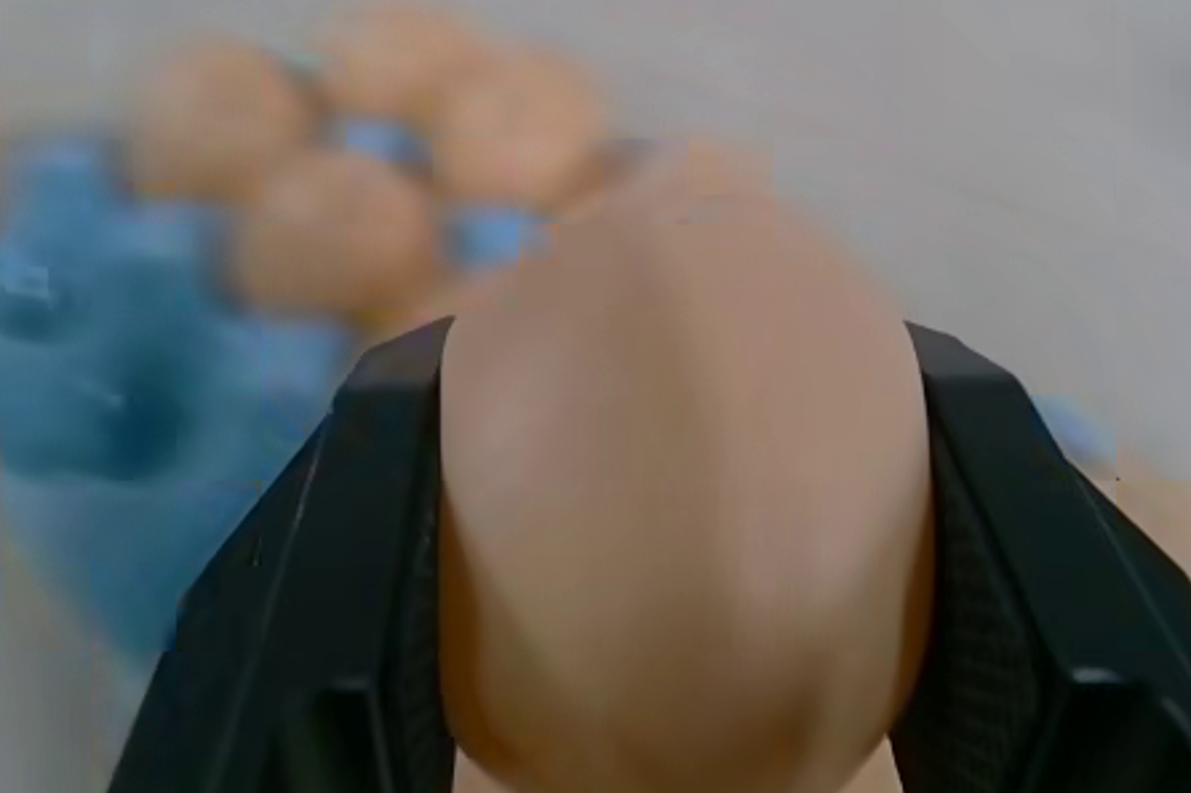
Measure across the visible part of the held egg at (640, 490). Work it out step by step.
Actual size ~ 3.2 cm
Endpoints: (447, 496), (928, 483)
Size in the image = sqrt((928 - 447)**2 + (496 - 483)**2) = 481 px
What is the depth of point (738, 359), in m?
0.070
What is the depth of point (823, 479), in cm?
6.5
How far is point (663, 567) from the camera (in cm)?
6.3
